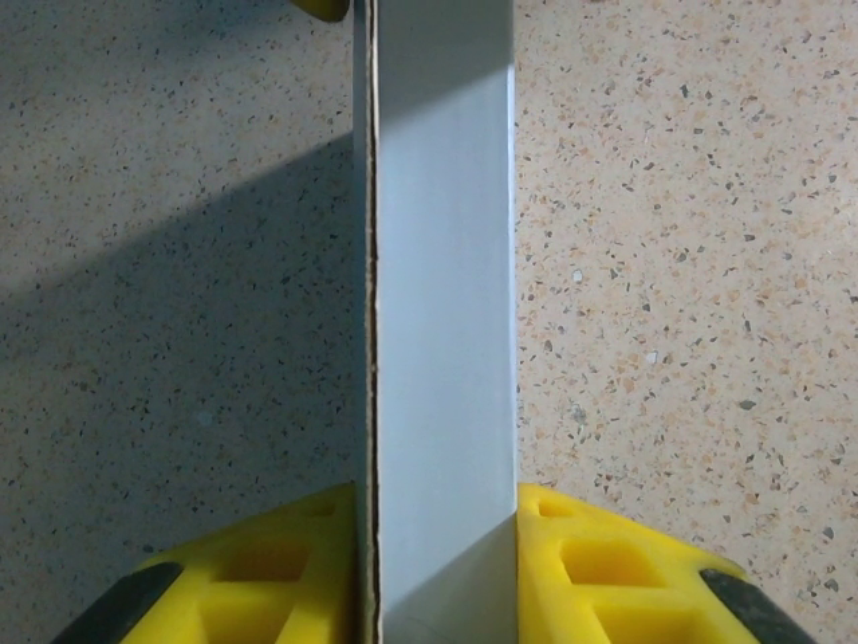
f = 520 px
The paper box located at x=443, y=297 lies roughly 4.2 cm from the fingertips.
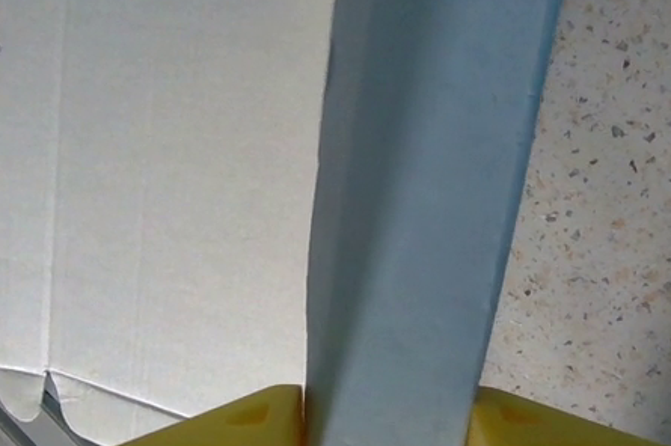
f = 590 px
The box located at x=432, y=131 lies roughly 4.7 cm from the fingertips.
